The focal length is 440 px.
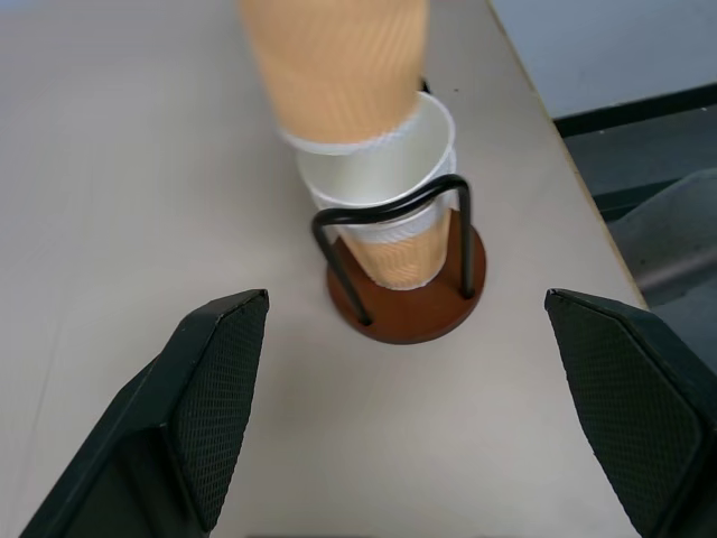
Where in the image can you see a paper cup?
(385, 195)

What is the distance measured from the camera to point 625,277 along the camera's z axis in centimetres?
26.1

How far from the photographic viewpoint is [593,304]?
0.085 meters

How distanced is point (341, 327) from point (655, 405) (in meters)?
0.219

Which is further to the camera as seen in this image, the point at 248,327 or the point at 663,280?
the point at 663,280

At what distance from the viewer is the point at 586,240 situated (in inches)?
10.83

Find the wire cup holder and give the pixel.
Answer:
[406,296]

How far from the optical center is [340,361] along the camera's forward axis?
0.875 ft

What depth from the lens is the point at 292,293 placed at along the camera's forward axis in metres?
0.294

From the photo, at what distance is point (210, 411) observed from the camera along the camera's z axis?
0.069 m

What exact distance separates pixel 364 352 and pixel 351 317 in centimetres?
2.3

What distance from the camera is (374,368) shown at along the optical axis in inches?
10.29

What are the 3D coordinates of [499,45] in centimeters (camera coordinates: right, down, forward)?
(11.7, -18.9, 36.7)

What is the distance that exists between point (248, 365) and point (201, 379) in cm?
2.1

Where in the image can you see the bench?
(133, 202)

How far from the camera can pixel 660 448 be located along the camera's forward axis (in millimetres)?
65

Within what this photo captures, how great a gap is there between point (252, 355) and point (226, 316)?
0.57 inches

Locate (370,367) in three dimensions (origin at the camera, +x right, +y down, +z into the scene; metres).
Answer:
(0.007, 0.057, 0.262)

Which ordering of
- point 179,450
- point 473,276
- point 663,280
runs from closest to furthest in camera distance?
point 179,450 < point 473,276 < point 663,280

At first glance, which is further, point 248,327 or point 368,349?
point 368,349
